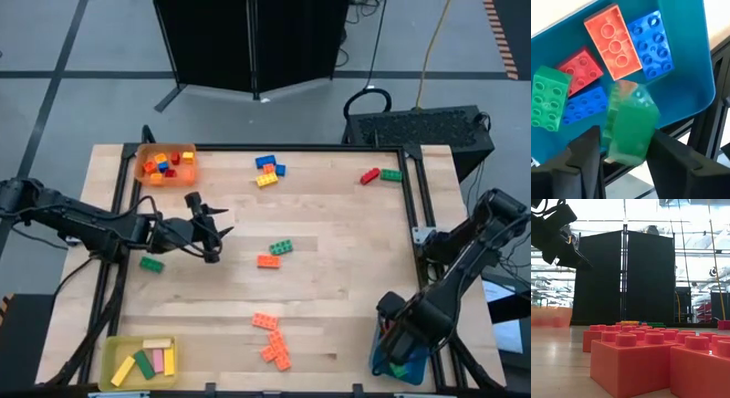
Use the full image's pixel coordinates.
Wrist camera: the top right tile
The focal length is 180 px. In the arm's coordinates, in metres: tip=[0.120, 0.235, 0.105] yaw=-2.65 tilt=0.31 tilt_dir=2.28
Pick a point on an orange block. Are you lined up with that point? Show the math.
Orange block: at (613, 41)
Going straight down, the gripper lands at: (624, 130)
Gap right in the picture: about 0.001 m
Gap up in the picture: about 0.027 m
Picture right, in the arm's axes = (cos(yaw), sin(yaw)) = (cos(-2.65), sin(-2.65)) = (-0.882, -0.472)
Picture up, in the arm's axes = (-sin(yaw), cos(yaw)) = (0.472, -0.882)
Move = gap right * picture right + gap up * picture up = 0.001 * (-0.882, -0.472) + 0.027 * (0.472, -0.882) = (0.012, -0.024) m
New position = tip + move = (0.120, 0.235) + (0.012, -0.024) = (0.132, 0.211) m
Distance to move = sqrt(0.012^2 + (-0.024)^2) = 0.027 m
Lined up (within 0.02 m)? 0.027 >= 0.02, so no
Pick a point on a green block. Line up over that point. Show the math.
Green block: at (631, 124)
Going straight down, the gripper lands at: (624, 130)
Gap right in the picture: about 0.000 m
Gap up in the picture: about 0.021 m
Picture right, in the arm's axes = (cos(yaw), sin(yaw)) = (cos(-2.65), sin(-2.65)) = (-0.882, -0.472)
Picture up, in the arm's axes = (-sin(yaw), cos(yaw)) = (0.472, -0.882)
Move = gap right * picture right + gap up * picture up = 0.000 * (-0.882, -0.472) + 0.021 * (0.472, -0.882) = (0.010, -0.019) m
New position = tip + move = (0.120, 0.235) + (0.010, -0.019) = (0.130, 0.216) m
Distance to move = sqrt(0.010^2 + (-0.019)^2) = 0.021 m
Lined up to begin with (within 0.02 m)? 0.021 >= 0.02, so no
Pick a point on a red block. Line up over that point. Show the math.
Red block: at (577, 69)
Going straight down, the gripper lands at: (624, 130)
Gap right in the picture: about -0.034 m
Gap up in the picture: about -0.004 m
Picture right, in the arm's axes = (cos(yaw), sin(yaw)) = (cos(-2.65), sin(-2.65)) = (-0.882, -0.472)
Picture up, in the arm's axes = (-sin(yaw), cos(yaw)) = (0.472, -0.882)
Move = gap right * picture right + gap up * picture up = -0.034 * (-0.882, -0.472) + (-0.004) * (0.472, -0.882) = (0.028, 0.020) m
New position = tip + move = (0.120, 0.235) + (0.028, 0.020) = (0.148, 0.255) m
Distance to move = sqrt(0.028^2 + 0.020^2) = 0.034 m
Lined up to begin with (within 0.02 m)? 0.034 >= 0.02, so no
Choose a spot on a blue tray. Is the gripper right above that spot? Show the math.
Blue tray: at (689, 83)
Going straight down, the gripper lands at: (624, 130)
Gap right in the picture: about 0.077 m
Gap up in the picture: about -0.014 m (measured in the arm's xy plane; from this camera angle, the point appears above the landing spot)
Picture right, in the arm's axes = (cos(yaw), sin(yaw)) = (cos(-2.65), sin(-2.65)) = (-0.882, -0.472)
Picture up, in the arm's axes = (-sin(yaw), cos(yaw)) = (0.472, -0.882)
Move = gap right * picture right + gap up * picture up = 0.077 * (-0.882, -0.472) + (-0.014) * (0.472, -0.882) = (-0.075, -0.024) m
New position = tip + move = (0.120, 0.235) + (-0.075, -0.024) = (0.045, 0.211) m
Distance to move = sqrt((-0.075)^2 + (-0.024)^2) = 0.079 m
Lined up (within 0.02 m)? 0.079 >= 0.02, so no
